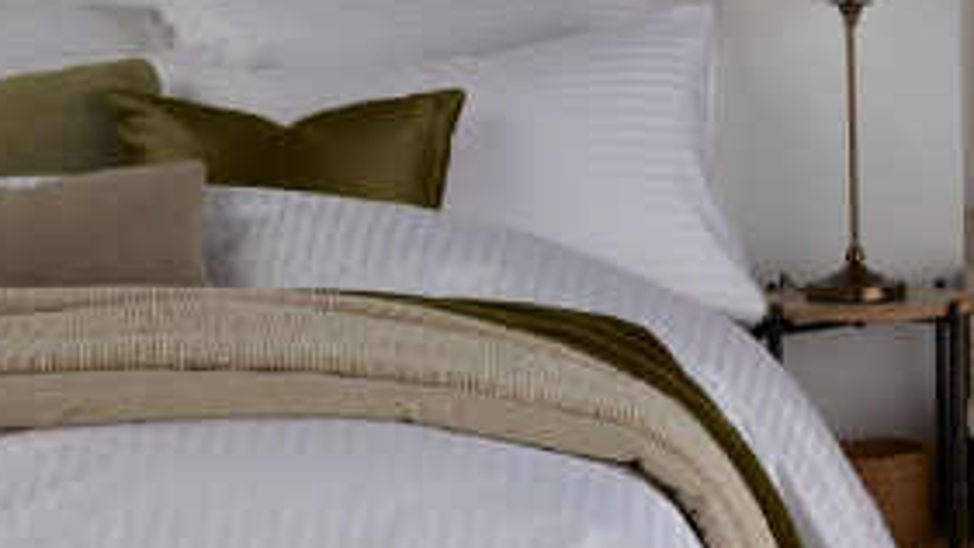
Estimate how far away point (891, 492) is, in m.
4.04
